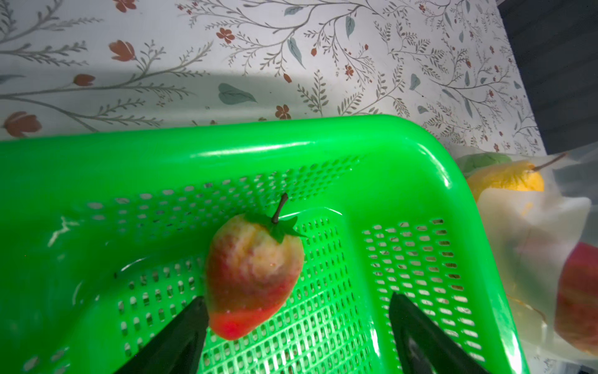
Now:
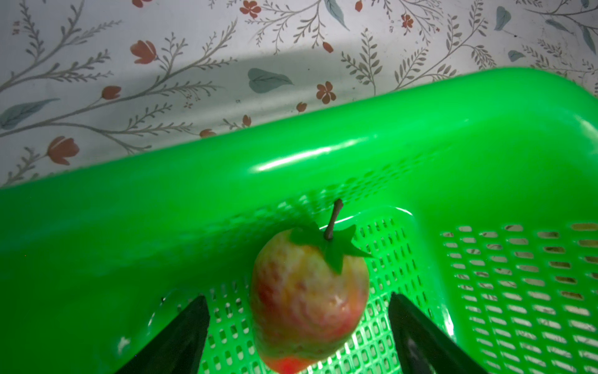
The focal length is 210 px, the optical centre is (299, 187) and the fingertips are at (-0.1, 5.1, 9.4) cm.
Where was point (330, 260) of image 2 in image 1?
[274, 235]
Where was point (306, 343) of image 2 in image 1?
[250, 300]
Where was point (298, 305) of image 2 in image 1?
[246, 266]
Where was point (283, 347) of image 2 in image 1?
[230, 307]
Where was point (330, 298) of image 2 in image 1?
[272, 261]
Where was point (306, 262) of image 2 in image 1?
[255, 235]
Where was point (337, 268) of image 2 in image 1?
[279, 241]
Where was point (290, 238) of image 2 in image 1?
[244, 218]
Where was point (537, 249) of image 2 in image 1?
[416, 239]
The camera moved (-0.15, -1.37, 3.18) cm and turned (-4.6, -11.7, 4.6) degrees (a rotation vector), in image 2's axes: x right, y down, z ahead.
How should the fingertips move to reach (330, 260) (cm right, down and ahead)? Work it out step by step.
Match in image 1: (274, 235)
Lens distortion: small
Without the rotation = (274, 235) rotated by (4.6, 11.7, -4.6) degrees = (320, 218)
Disparity in y = 218 - 260 = -42 px
Pixels from centre = 218 - 187 = 31 px
Depth = (focal length · move down - pixels from centre · move ahead) / disparity = (210 · (-1.37) - 31 · 3.18) / (-42) = (-287.7 - 98.58) / (-42) = -386.28 / (-42) = 9.2 cm
Right of the camera ≈ 1.4 cm
Down from the camera ≈ 3.0 cm
Offset = (right, down, depth) - fingertips = (1.4, 3.0, 9.2) - (-0.1, 5.1, 9.4) = (1.5, -2.1, -0.2) cm
Would closing now pinch that exact spot? no
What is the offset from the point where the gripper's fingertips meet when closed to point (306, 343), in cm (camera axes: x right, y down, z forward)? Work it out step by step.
Match in image 1: (250, 300)
Lens distortion: small
Without the rotation = (250, 300) rotated by (4.6, 11.7, -4.6) degrees = (303, 279)
Disparity in y = 279 - 343 = -64 px
Pixels from centre = 279 - 187 = 92 px
Depth = (focal length · move down - pixels from centre · move ahead) / disparity = (210 · (-1.37) - 92 · 3.18) / (-64) = (-287.7 - 292.56) / (-64) = -580.26 / (-64) = 9.1 cm
Right of the camera ≈ 0.3 cm
Down from the camera ≈ 6.3 cm
Offset = (right, down, depth) - fingertips = (0.3, 6.3, 9.1) - (-0.1, 5.1, 9.4) = (0.4, 1.2, -0.3) cm
Would closing now pinch that exact spot? yes
